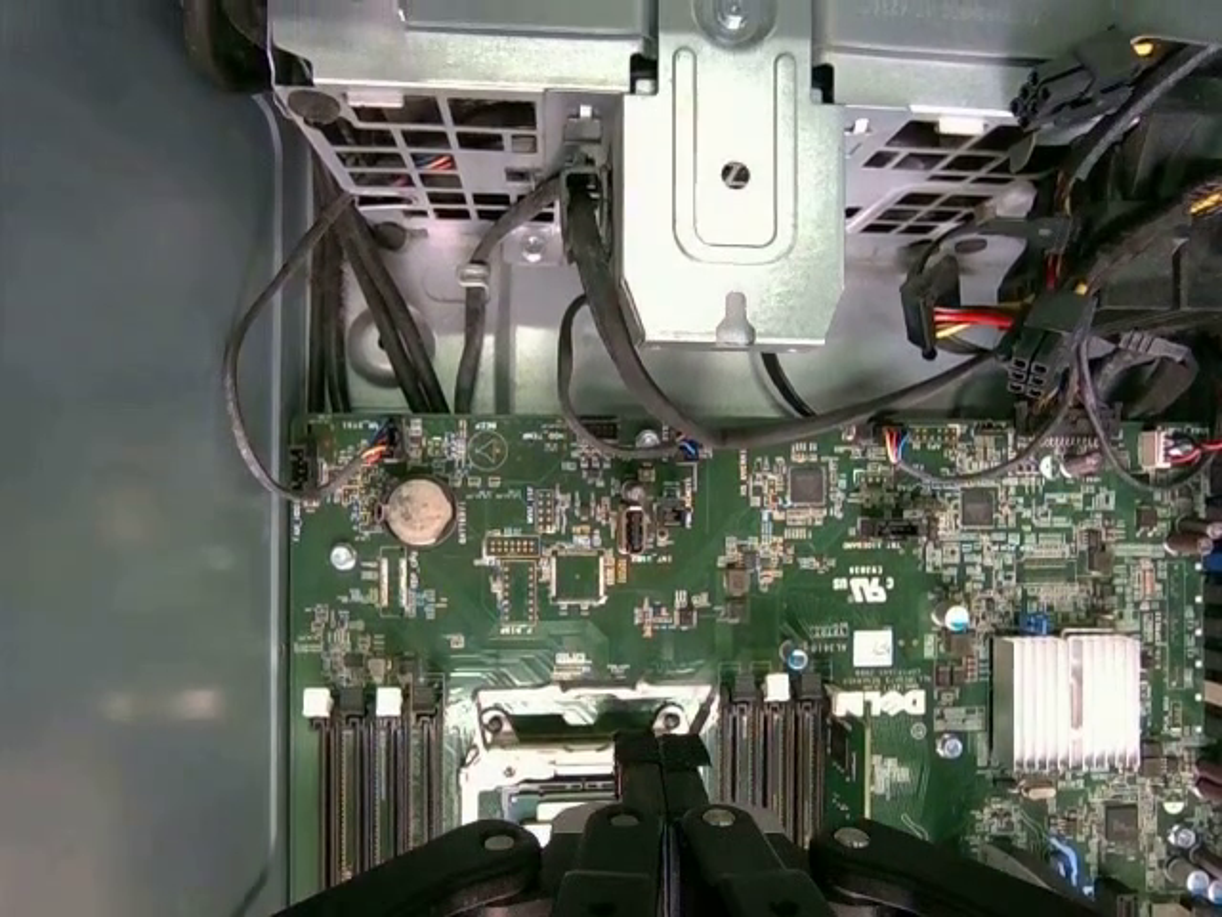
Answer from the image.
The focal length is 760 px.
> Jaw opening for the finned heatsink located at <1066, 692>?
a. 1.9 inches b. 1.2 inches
a
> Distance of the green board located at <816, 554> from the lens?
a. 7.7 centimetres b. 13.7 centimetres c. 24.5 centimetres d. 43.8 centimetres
c
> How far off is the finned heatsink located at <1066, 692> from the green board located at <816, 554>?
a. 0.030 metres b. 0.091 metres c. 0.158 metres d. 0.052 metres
b
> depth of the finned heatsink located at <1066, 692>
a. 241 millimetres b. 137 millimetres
a
